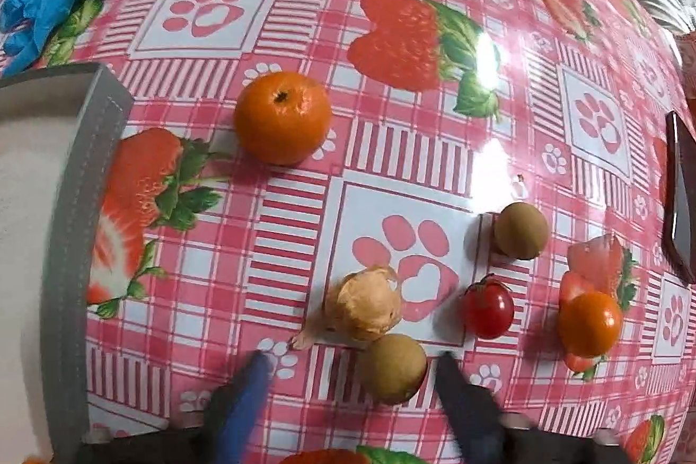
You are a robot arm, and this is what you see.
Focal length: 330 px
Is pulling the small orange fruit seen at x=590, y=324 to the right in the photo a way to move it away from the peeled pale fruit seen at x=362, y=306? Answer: yes
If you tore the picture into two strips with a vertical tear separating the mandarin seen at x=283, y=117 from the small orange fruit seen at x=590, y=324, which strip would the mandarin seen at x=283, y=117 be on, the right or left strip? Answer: left
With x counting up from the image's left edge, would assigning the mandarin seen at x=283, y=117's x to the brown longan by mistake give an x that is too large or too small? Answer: too small
